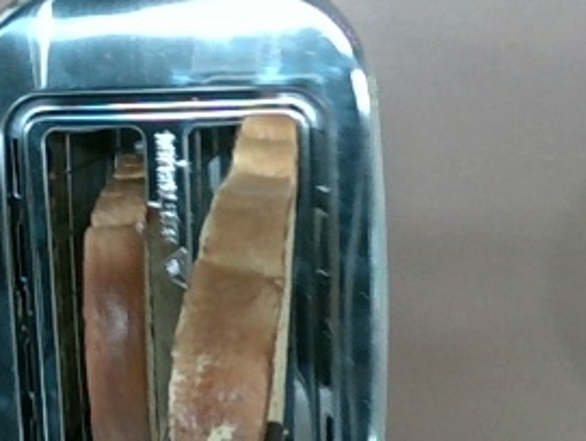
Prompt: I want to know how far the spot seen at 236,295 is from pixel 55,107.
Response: 7.4 inches.

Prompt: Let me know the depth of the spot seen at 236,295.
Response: 5.3 inches.

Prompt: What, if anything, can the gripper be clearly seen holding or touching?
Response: Nothing clearly visible

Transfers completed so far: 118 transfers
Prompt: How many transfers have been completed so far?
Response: A total of 118 transfers have been completed so far.

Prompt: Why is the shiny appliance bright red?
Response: It is silver, not red.

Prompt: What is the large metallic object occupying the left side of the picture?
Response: A toaster

